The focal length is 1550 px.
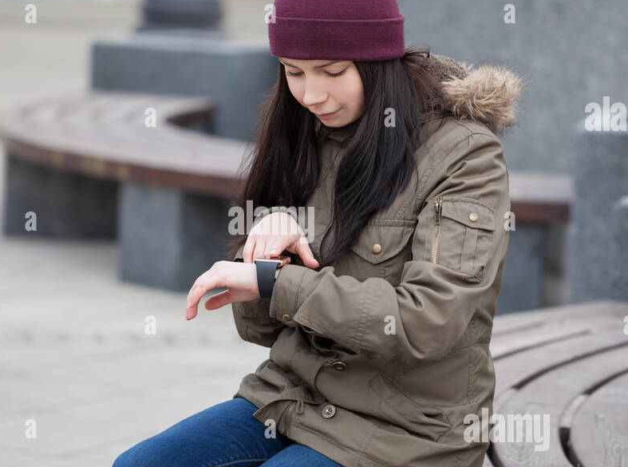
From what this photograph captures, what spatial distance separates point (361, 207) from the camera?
110 inches

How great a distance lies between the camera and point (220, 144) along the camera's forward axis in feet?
25.0

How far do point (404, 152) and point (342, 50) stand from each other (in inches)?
8.3

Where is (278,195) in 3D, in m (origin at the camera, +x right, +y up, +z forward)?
(-0.07, 0.07, 2.98)

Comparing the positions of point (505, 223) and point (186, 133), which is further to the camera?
point (186, 133)

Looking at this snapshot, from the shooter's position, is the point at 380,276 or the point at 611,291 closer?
the point at 380,276

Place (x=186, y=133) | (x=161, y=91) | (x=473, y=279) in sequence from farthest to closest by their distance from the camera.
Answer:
(x=161, y=91)
(x=186, y=133)
(x=473, y=279)

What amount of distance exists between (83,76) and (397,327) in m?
13.4

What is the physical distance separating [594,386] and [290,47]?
166cm

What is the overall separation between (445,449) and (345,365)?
0.77ft

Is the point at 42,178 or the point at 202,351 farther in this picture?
the point at 42,178

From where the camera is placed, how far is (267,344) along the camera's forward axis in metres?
3.03

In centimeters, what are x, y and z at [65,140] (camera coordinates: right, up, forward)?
(-121, 45, 751)

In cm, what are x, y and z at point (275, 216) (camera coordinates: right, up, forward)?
(-7, 3, 283)

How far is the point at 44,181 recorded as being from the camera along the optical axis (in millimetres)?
8118

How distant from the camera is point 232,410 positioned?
296 cm

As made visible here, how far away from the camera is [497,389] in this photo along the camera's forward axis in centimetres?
388

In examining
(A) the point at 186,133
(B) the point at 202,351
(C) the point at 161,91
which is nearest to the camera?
(B) the point at 202,351

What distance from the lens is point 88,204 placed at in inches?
323

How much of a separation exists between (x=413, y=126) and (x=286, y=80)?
300 mm

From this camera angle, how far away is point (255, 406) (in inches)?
116

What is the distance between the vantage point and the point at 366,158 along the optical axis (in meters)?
2.79

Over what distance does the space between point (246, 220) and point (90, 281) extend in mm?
4190
